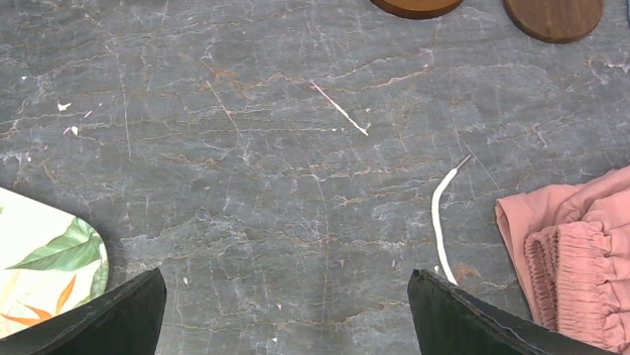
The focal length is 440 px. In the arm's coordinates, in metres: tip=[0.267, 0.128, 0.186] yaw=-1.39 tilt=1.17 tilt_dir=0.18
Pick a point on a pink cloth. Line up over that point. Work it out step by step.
Pink cloth: pixel (611, 238)
Going straight down, the gripper lands at: (284, 320)
Error right in the image ≈ 0.225 m
Error up in the image ≈ 0.052 m
Image right, in the arm's axes = (cos(yaw), sin(yaw)) = (cos(-1.39), sin(-1.39)) = (0.180, -0.984)
Image up, in the arm's axes = (-sin(yaw), cos(yaw)) = (0.984, 0.180)
Move = error right * image right + error up * image up = 0.225 * (0.180, -0.984) + 0.052 * (0.984, 0.180) = (0.092, -0.212) m
New position = tip + move = (0.267, 0.128) + (0.092, -0.212) = (0.359, -0.084) m
Distance to move = sqrt(0.092^2 + (-0.212)^2) = 0.231 m
Lined up before moving (within 0.02 m)? 0.231 >= 0.02, so no
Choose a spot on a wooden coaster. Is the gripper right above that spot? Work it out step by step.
Wooden coaster: pixel (554, 11)
Going straight down, the gripper lands at: (284, 320)
Error right in the image ≈ 0.243 m
Error up in the image ≈ 0.274 m
Image right, in the arm's axes = (cos(yaw), sin(yaw)) = (cos(-1.39), sin(-1.39)) = (0.180, -0.984)
Image up, in the arm's axes = (-sin(yaw), cos(yaw)) = (0.984, 0.180)
Move = error right * image right + error up * image up = 0.243 * (0.180, -0.984) + 0.274 * (0.984, 0.180) = (0.313, -0.190) m
New position = tip + move = (0.267, 0.128) + (0.313, -0.190) = (0.580, -0.062) m
Distance to move = sqrt(0.313^2 + (-0.190)^2) = 0.366 m
Lined up (within 0.02 m)? 0.366 >= 0.02, so no
